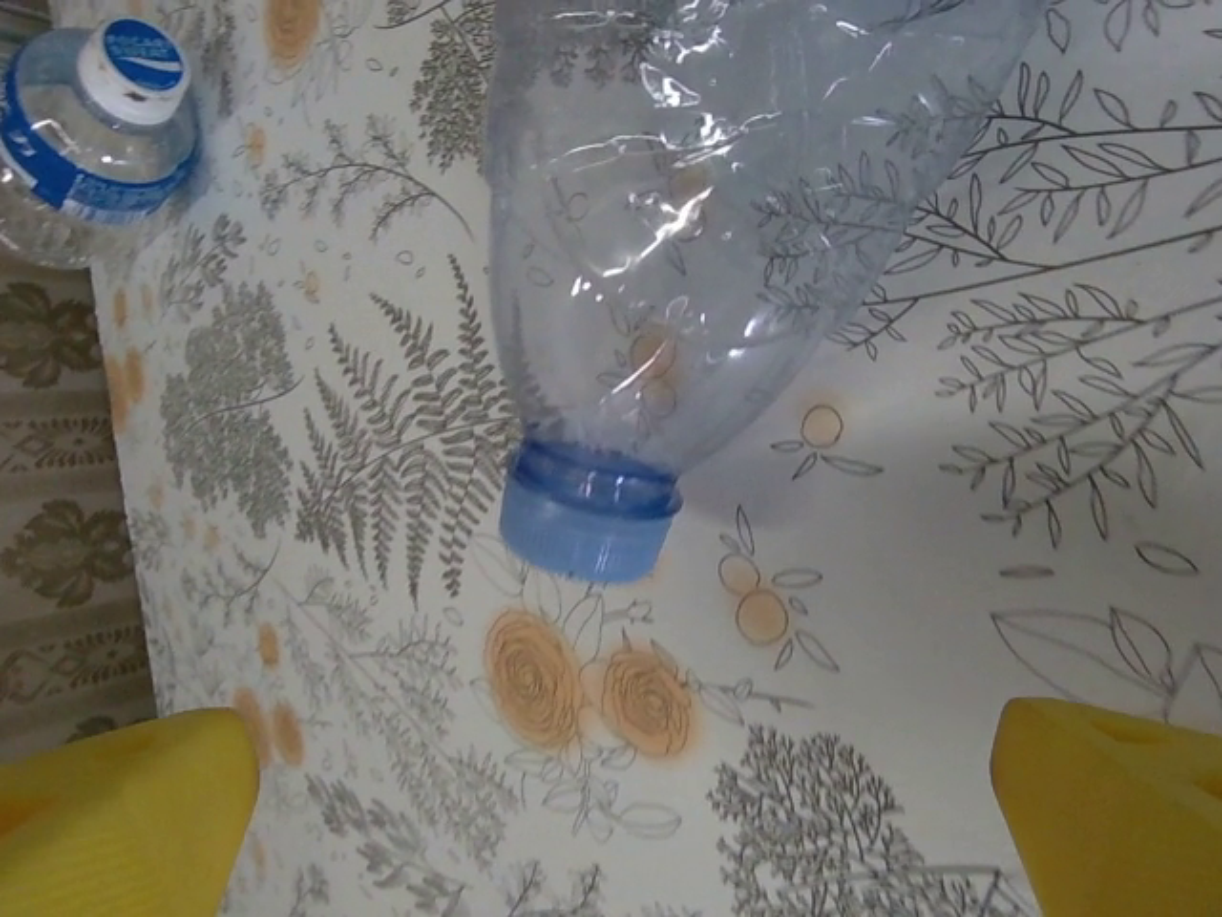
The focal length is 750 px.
Q1. If each object's y is its pixel distance from the top edge of the image, which is farther from zero, the blue cap located at (x=587, y=514) or the bottle located at (x=100, y=134)?
[A] the bottle
[B] the blue cap
A1. B

Q2. If I put my fingers on the left side of the blue cap located at (x=587, y=514), from the camera's view, are they between the blue cap located at (x=587, y=514) and the bottle located at (x=100, y=134)?
[A] no
[B] yes
A2. B

Q3. With fake shallow focus locked on the nearest part of the scene, which of the blue cap located at (x=587, y=514) or the bottle located at (x=100, y=134) would look softer?
[A] the bottle
[B] the blue cap
A3. A

Q4. False or true: from the camera, it is false that the blue cap located at (x=587, y=514) is left of the bottle located at (x=100, y=134)?
[A] true
[B] false
A4. A

Q5. If you slide a sheet of paper down over the printed photo from its top edge, which of the blue cap located at (x=587, y=514) or the bottle located at (x=100, y=134) gets hidden first?
[A] the bottle
[B] the blue cap
A5. A

